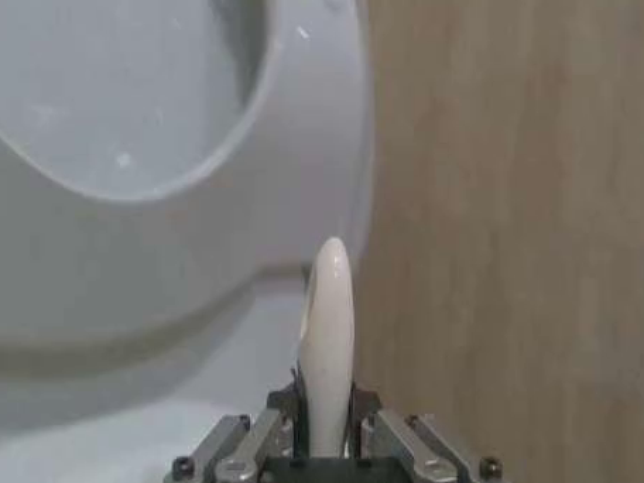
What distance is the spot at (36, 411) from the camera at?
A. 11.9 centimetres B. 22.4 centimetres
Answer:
B
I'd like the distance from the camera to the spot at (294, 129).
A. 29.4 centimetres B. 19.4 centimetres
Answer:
A
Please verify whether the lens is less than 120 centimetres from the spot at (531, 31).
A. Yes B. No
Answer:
A
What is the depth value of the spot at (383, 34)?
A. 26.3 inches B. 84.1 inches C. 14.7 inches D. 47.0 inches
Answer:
A
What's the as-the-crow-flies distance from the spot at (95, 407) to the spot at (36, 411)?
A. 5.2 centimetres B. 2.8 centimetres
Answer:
B
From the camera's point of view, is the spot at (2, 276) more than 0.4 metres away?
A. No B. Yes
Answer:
A
